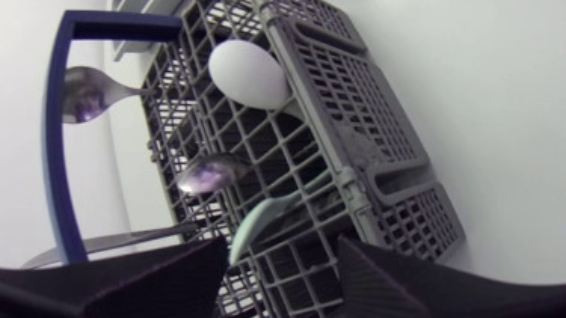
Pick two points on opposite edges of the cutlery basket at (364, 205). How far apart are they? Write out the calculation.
Actual size ≈ 17.7 cm
Edge pixels: (171, 206), (394, 95)
Size in pixels = √((394 - 171)² + (206 - 95)²) = 249 px
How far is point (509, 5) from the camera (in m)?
0.184
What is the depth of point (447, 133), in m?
0.222
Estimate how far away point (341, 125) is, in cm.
16.8
